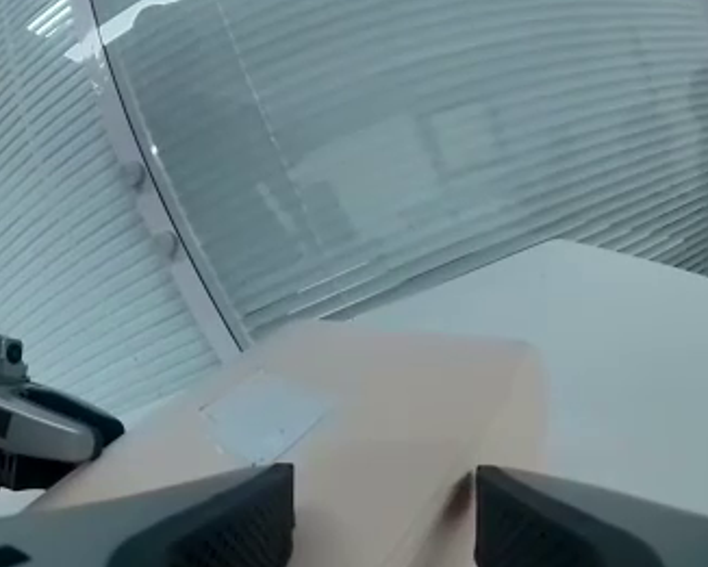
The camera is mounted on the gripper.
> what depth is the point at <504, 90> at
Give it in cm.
39.3
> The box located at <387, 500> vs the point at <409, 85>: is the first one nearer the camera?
yes
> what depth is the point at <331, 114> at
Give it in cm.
39.1
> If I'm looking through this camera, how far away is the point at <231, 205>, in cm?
40.8
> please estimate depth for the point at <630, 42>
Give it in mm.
371
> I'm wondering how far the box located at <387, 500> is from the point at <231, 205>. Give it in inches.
15.6
